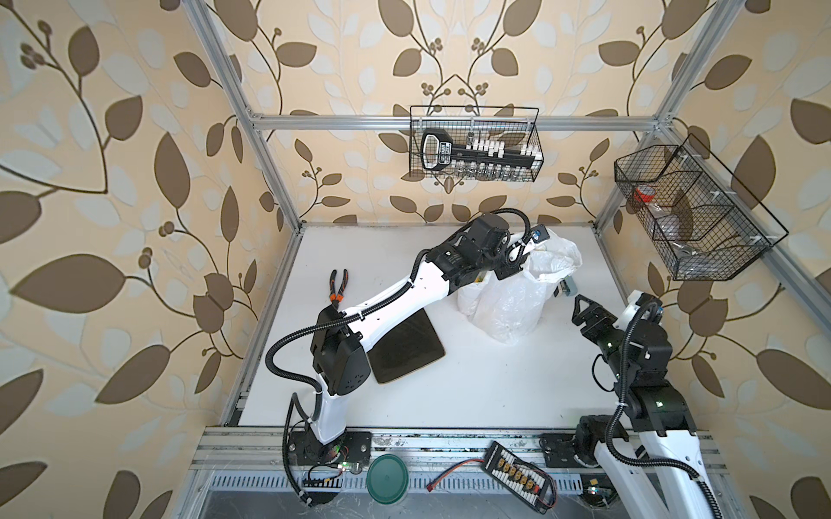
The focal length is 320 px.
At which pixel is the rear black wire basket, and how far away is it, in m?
(505, 151), 0.831 m
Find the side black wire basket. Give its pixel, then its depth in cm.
(703, 227), 74.8 cm
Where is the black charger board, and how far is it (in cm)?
(527, 484), 69.6 cm
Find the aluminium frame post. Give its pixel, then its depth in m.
(211, 34), 0.768 m
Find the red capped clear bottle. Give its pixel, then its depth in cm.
(645, 193), 89.5 cm
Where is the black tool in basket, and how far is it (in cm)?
(438, 153), 86.6 cm
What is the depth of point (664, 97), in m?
0.889
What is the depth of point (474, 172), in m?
0.905
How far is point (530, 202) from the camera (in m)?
1.191
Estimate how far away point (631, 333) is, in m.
0.513
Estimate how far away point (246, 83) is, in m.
0.877
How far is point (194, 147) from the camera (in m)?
0.754
